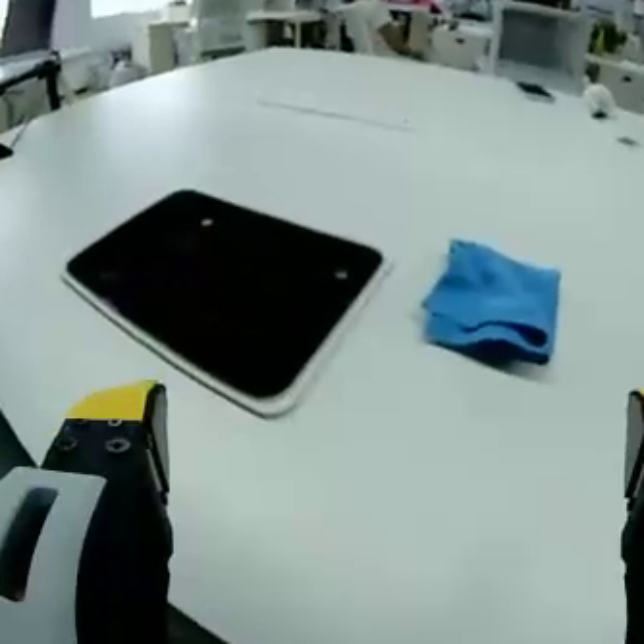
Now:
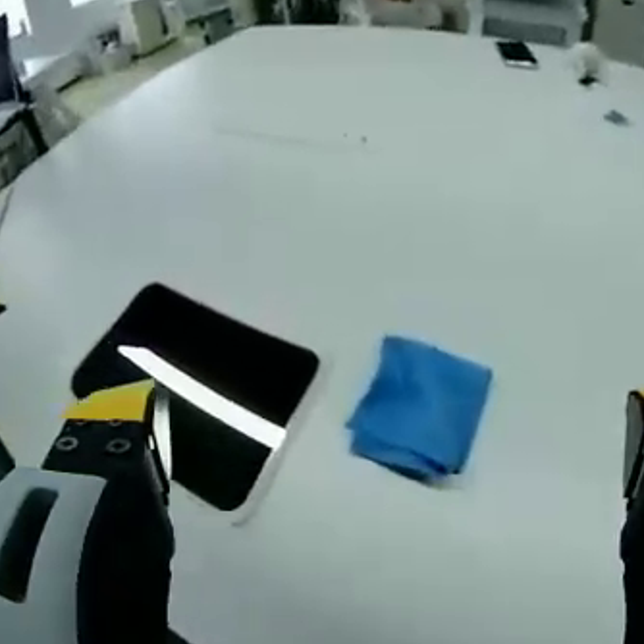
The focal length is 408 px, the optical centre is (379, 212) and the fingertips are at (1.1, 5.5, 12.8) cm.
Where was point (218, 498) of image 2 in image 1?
[256, 387]
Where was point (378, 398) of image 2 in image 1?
[451, 287]
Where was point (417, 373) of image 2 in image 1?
[492, 264]
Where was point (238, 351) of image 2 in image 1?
[283, 246]
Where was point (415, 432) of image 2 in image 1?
[502, 307]
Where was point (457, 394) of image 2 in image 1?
[533, 287]
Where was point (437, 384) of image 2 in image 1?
[514, 275]
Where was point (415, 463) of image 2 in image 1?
[507, 335]
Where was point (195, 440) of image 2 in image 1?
[226, 330]
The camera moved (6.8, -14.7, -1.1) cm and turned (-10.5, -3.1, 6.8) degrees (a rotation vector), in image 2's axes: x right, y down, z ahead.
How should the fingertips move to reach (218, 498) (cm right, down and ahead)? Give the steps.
Same point in image 1: (256, 387)
Lens distortion: too large to triangulate
Depth ≈ 22.7 cm
Right of the camera ≈ -11.8 cm
Down from the camera ≈ 20.9 cm
From the fingertips = (right, down, depth) - fingertips = (-11.8, 20.9, 22.7) - (1.1, 5.5, 12.8) = (-12.9, 15.4, 9.9) cm
Between the fingers? no
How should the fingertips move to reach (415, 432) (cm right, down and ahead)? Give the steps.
Same point in image 1: (502, 307)
Lens distortion: too large to triangulate
Depth ≈ 25.1 cm
Right of the camera ≈ 2.5 cm
Down from the camera ≈ 15.2 cm
From the fingertips = (right, down, depth) - fingertips = (2.5, 15.2, 25.1) - (1.1, 5.5, 12.8) = (1.4, 9.7, 12.3) cm
Between the fingers? no
